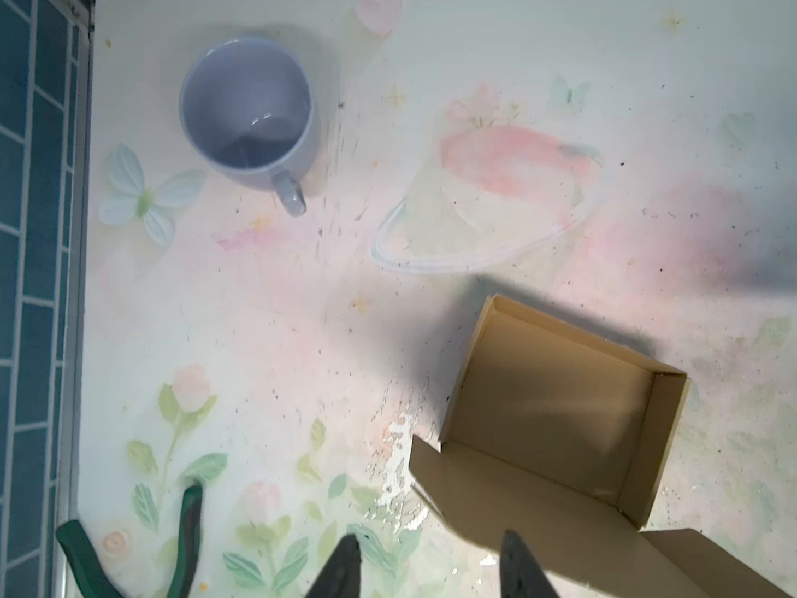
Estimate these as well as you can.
Left or right: which lateral move takes the gripper away from the box at pixel (x=562, y=405)?
(A) right
(B) left
Answer:
B
In image coordinates, is the box at pixel (x=562, y=405) located right or left of the lavender mug at pixel (x=246, y=100)?
(A) left
(B) right
Answer:
B
